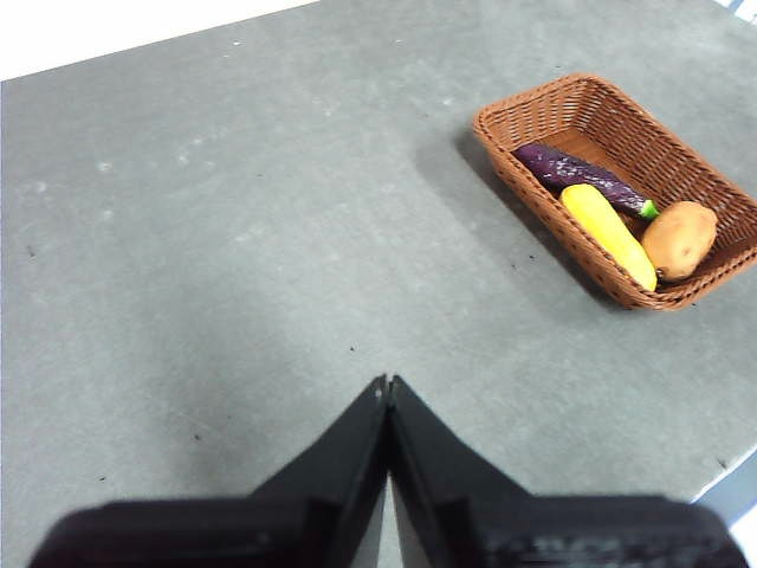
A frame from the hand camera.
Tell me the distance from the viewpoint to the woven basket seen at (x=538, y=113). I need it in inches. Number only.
24.6
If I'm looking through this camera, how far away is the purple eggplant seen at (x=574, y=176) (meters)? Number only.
0.570
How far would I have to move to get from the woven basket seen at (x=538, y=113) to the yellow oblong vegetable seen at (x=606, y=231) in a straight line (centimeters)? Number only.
19.2
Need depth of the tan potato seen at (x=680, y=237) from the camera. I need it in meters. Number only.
0.506
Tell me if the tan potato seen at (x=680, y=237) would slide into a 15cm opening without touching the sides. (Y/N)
Y.
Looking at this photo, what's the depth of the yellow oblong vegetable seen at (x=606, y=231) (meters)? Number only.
0.509
